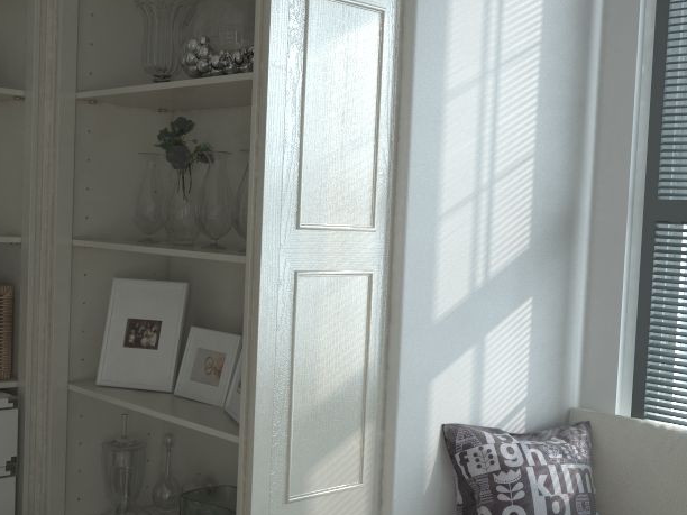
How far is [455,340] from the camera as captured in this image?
250 centimetres

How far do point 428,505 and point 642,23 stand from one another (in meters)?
1.47

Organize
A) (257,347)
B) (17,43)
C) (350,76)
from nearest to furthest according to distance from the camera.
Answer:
(257,347)
(350,76)
(17,43)

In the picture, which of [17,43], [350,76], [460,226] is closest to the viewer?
[350,76]

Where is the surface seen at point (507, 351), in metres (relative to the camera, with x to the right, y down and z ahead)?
(0.44, 0.25, 2.65)

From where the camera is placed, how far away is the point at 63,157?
109 inches

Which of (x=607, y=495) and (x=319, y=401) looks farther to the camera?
(x=607, y=495)

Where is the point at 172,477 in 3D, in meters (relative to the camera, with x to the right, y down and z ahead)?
(-0.49, 0.63, 2.86)

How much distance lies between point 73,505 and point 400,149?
1.43 m

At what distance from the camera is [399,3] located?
234 cm

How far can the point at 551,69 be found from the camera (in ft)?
8.89

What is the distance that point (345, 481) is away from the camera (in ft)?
7.61

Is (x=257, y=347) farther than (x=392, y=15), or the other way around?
(x=392, y=15)

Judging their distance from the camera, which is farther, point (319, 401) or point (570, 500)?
point (570, 500)

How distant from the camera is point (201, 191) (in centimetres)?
259

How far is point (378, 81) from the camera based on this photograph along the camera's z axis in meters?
2.31

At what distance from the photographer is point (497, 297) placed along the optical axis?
2.61m

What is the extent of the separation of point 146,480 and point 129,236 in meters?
0.75

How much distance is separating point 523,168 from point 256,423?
40.8 inches

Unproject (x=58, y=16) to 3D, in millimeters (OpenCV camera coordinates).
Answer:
(-778, -660, 2753)

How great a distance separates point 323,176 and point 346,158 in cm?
8

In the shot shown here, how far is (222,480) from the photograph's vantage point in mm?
2845

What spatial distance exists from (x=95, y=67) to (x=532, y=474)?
1.64 metres
